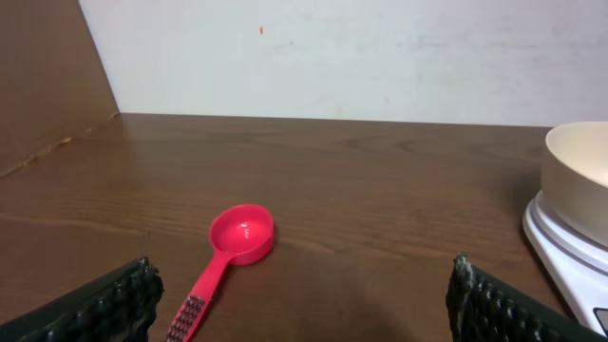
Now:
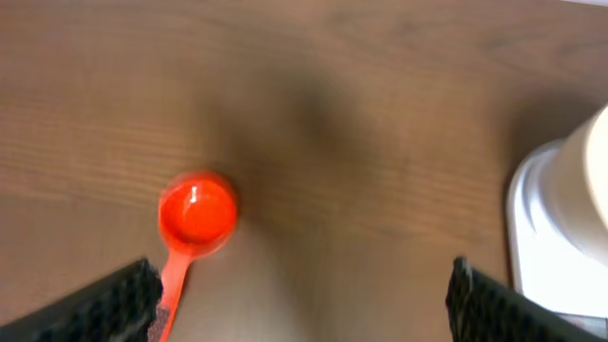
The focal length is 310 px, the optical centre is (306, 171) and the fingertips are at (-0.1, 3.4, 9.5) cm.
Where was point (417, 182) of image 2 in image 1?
[434, 223]
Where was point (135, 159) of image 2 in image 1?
[196, 210]
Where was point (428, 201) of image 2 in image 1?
[449, 235]
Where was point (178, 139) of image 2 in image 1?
[231, 199]
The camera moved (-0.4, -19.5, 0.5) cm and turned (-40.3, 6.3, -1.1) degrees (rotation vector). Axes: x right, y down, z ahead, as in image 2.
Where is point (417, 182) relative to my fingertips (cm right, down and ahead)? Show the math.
Match in image 1: (434, 223)
Lens distortion: small
With the camera's turn undone = (434, 223) rotated by (40.3, -6.3, 1.1) degrees = (411, -8)
Parallax in y = -8 − 182 = -190 px
Pixels from centre = -8 − 171 = -179 px
Depth = (focal length × move down − pixels from centre × move ahead) / parallax = (310 × (-19.5) − (-179) × 0.5) / (-190) = (-6045 − (-89.5)) / (-190) = -5955.5 / (-190) = 31.3 cm
Right of the camera = (x − centre x) × depth / focal length = (417 − 306) × 31.3 / 310 = 11.2 cm
Down from the camera = (y − centre y) × depth / focal length = (182 − 171) × 31.3 / 310 = 1.1 cm
Offset = (right, down, depth) − fingertips = (11.2, 1.1, 31.3) − (-0.1, 3.4, 9.5) = (11.3, -2.3, 21.8) cm
Is that point where the fingertips would close? no
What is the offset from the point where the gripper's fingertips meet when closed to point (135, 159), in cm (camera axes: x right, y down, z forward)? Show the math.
Match in image 1: (196, 210)
Lens distortion: small
With the camera's turn undone = (196, 210) rotated by (40.3, -6.3, 1.1) degrees = (130, -40)
Parallax in y = -40 − 159 = -199 px
Pixels from centre = -40 − 171 = -211 px
Depth = (focal length × move down − pixels from centre × move ahead) / parallax = (310 × (-19.5) − (-211) × 0.5) / (-199) = (-6045 − (-105.5)) / (-199) = -5939.5 / (-199) = 29.8 cm
Right of the camera ≈ -16.6 cm
Down from the camera ≈ -1.2 cm
Offset = (right, down, depth) − fingertips = (-16.6, -1.2, 29.8) − (-0.1, 3.4, 9.5) = (-16.5, -4.6, 20.3) cm
Is that point where the fingertips would close? no
